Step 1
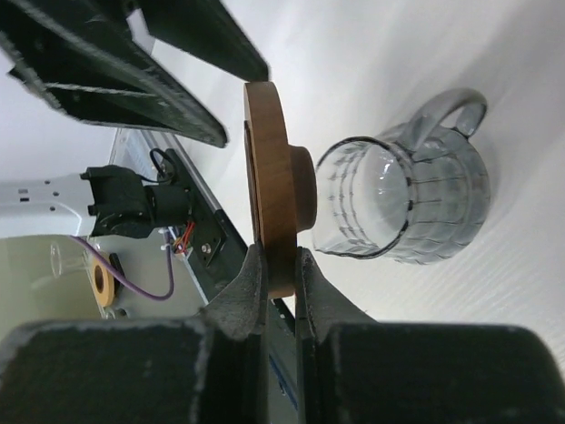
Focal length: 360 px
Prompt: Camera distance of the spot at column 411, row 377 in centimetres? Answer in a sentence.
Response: From the viewpoint of this photo, the spot at column 411, row 377 is 3.0 centimeters away.

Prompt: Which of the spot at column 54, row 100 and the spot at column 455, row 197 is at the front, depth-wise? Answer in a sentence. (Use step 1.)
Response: Of the spot at column 54, row 100 and the spot at column 455, row 197, the camera is closer to the spot at column 54, row 100.

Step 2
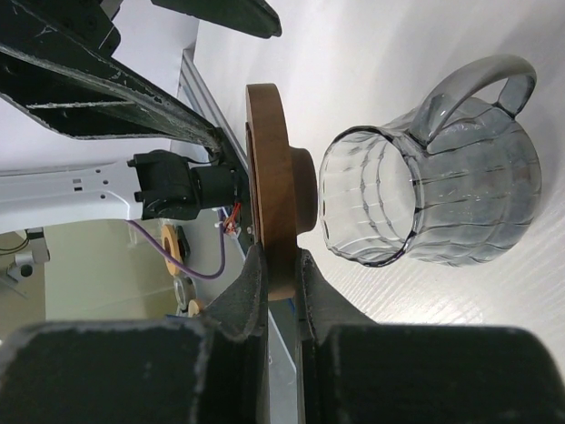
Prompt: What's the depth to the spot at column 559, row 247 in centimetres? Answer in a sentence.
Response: As far as I can tell, the spot at column 559, row 247 is 19.4 centimeters from the camera.

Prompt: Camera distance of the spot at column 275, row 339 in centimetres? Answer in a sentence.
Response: From the viewpoint of this photo, the spot at column 275, row 339 is 6.5 centimeters away.

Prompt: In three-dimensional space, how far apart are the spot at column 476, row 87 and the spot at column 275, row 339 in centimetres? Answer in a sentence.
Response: The straight-line distance between the spot at column 476, row 87 and the spot at column 275, row 339 is 14.5 centimeters.

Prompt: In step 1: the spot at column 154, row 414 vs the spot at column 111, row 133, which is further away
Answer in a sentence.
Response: Seen from the camera, of the spot at column 154, row 414 and the spot at column 111, row 133 the further one is the spot at column 111, row 133.

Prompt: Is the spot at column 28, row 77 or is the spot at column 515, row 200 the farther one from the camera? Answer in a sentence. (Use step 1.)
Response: Given the spot at column 28, row 77 and the spot at column 515, row 200, the farther one from the lens is the spot at column 515, row 200.

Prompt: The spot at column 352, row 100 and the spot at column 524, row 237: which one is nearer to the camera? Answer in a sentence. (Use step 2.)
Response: Of the spot at column 352, row 100 and the spot at column 524, row 237, the one in front from the camera's view is the spot at column 524, row 237.

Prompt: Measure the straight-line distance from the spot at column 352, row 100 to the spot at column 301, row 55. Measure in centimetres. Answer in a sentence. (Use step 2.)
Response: The Euclidean distance from the spot at column 352, row 100 to the spot at column 301, row 55 measures 9.7 centimeters.

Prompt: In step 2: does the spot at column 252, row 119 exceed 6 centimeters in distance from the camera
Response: yes

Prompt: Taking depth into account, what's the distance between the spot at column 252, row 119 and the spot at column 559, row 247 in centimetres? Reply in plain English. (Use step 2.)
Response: Straight-line distance, the spot at column 252, row 119 to the spot at column 559, row 247: 18.5 centimeters.

